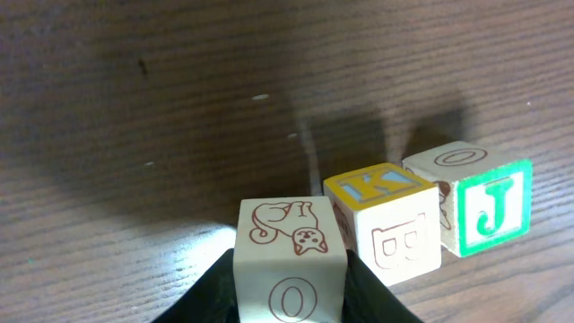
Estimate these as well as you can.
Side to side, the width of the blue-lettered block near column 387, row 224 is about 1.2 inches.
The blue-lettered block near column 387, row 224 and the cream block near column 291, row 259 are 1.3 inches apart.
